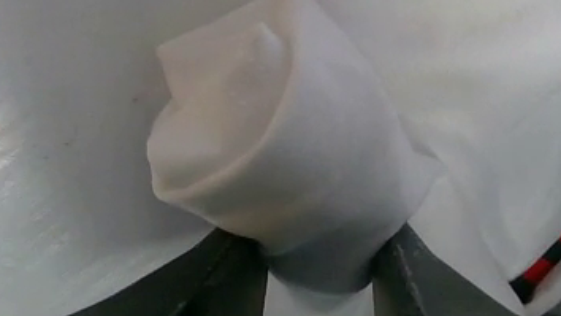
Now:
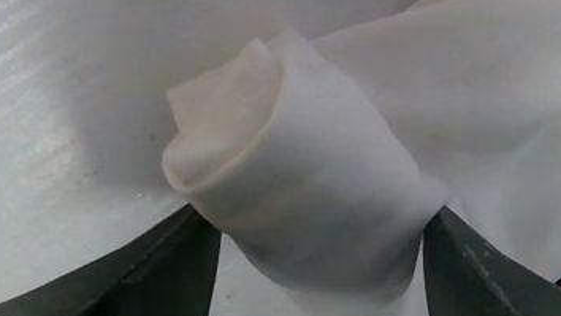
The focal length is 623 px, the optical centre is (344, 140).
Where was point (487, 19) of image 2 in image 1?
out of view
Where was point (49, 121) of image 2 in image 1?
[13, 84]
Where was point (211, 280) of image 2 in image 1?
on the gripper
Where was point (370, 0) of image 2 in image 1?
out of view
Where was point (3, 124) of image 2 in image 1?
out of view
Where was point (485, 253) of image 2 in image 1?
on the gripper
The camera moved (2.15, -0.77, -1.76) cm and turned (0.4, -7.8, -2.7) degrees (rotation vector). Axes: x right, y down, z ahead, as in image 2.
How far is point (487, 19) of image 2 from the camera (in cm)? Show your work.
Same point in image 1: out of view, so can't triangulate
Depth by eye: about 14.3 cm
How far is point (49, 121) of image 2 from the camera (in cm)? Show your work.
Same point in image 1: (13, 84)
Lens distortion: small
With the camera's turn undone = (13, 84) rotated by (-0.4, 7.8, 2.7) degrees = (118, 79)
Shift in x = 118 - 49 = 69 px
Pixels from centre = 118 - 344 = -226 px
Depth = (focal length * move right - pixels from centre * move ahead) / shift = (623 * 2.15 - (-226) * (-1.76)) / 69 = (1339.45 - 397.76) / 69 = 941.69 / 69 = 13.6 cm
